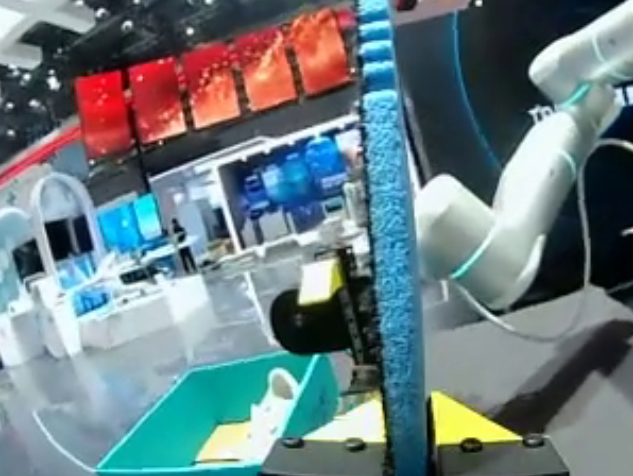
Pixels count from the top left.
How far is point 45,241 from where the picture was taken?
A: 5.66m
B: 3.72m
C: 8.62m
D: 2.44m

A: 5.66m

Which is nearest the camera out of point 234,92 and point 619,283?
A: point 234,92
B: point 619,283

B: point 619,283

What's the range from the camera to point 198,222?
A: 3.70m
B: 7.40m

B: 7.40m

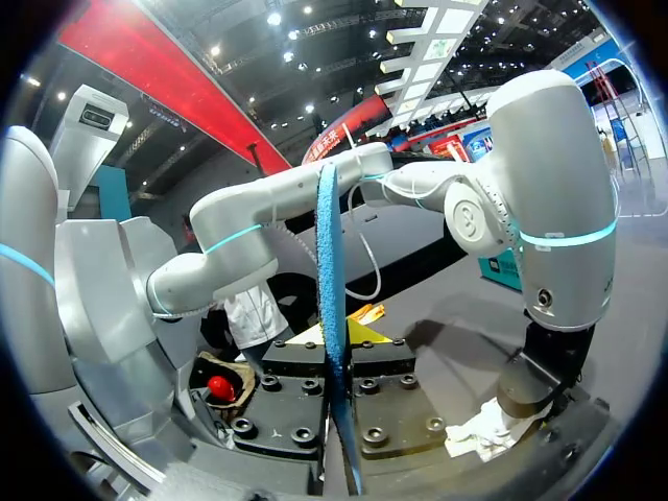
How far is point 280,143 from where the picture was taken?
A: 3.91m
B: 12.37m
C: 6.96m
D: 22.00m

C: 6.96m

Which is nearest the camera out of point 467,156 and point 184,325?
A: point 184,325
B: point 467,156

A: point 184,325

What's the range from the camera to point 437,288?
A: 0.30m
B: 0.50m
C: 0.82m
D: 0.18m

C: 0.82m

